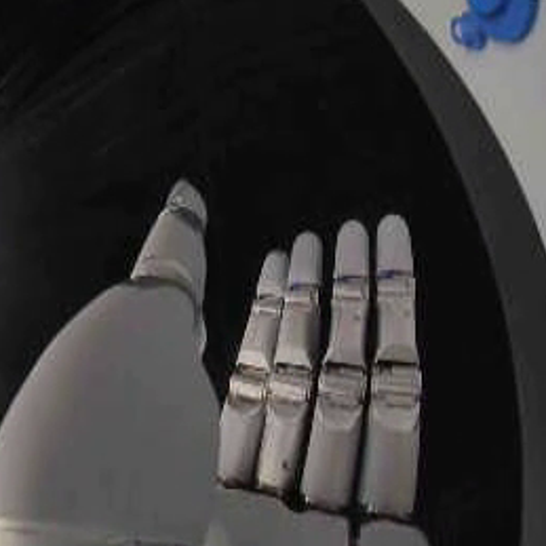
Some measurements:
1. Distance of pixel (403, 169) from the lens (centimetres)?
Somewhere near 63.2 cm.
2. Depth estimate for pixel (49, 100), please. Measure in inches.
Around 39.1 in.
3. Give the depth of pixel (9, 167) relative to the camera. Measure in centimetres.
I'd say 93.0 cm.
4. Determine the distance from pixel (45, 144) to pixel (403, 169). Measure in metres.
approx 1.271 m
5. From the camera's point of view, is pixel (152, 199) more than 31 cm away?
yes
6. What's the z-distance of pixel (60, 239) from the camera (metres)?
That's 0.745 m.
